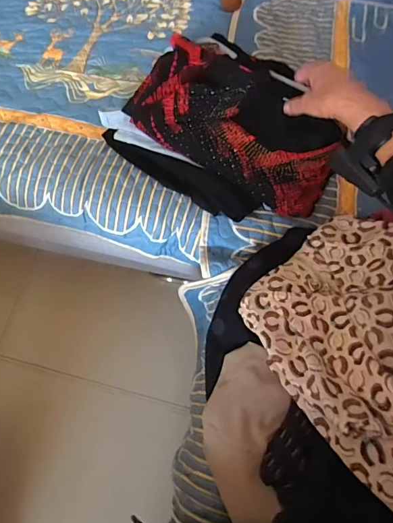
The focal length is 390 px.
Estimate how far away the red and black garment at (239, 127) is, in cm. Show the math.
Edge pixels: (143, 80), (325, 189)
True size ≈ 31.2 cm
Apparent size = √((325 - 143)² + (189 - 80)²) = 212 px
Depth = focal length × true size / apparent size = 390 × 31.2 / 212 = 57.4 cm
